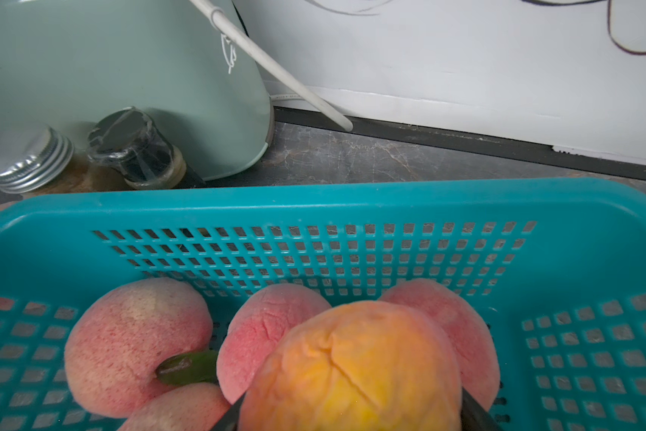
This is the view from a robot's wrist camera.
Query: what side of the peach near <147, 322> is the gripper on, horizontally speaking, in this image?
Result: Right.
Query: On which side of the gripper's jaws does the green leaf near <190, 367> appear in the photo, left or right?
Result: Left.
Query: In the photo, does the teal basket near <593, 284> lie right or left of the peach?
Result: Right.
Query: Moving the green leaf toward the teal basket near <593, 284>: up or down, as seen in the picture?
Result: Up.
